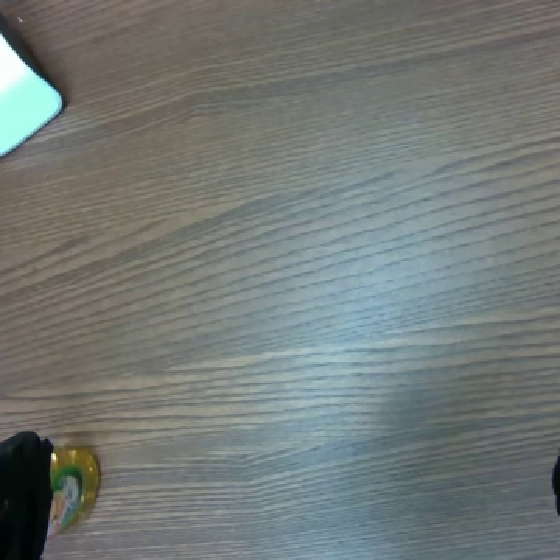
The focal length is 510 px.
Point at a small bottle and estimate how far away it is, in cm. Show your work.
Pixel: (73, 459)
Endpoints: (73, 525), (75, 449)
Apparent size = √((75 - 73)² + (525 - 449)²) = 76 px
Physical size ≈ 5.6 cm
Depth = focal length × physical size / apparent size = 510 × 5.6 / 76 = 37.6 cm
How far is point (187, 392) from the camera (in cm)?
39.1
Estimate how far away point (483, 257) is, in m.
0.37
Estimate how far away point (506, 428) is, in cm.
35.0
